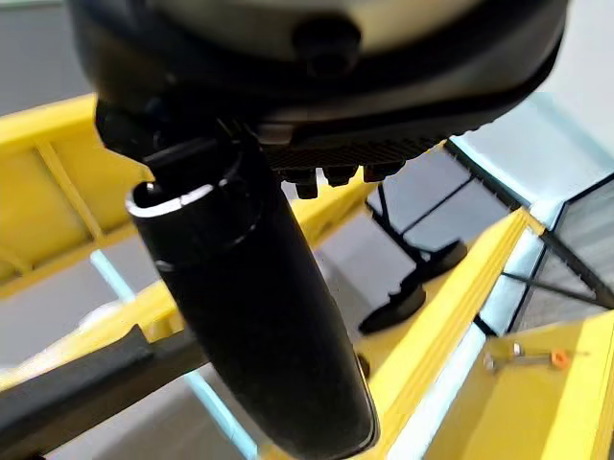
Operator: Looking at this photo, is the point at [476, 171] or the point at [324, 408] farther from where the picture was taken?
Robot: The point at [476, 171]
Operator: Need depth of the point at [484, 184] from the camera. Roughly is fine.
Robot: Approximately 83 cm
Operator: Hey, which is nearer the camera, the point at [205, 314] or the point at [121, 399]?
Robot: The point at [205, 314]
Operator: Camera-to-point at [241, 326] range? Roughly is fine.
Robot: Approximately 6 cm
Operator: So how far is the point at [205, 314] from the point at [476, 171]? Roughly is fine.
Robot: Approximately 95 cm
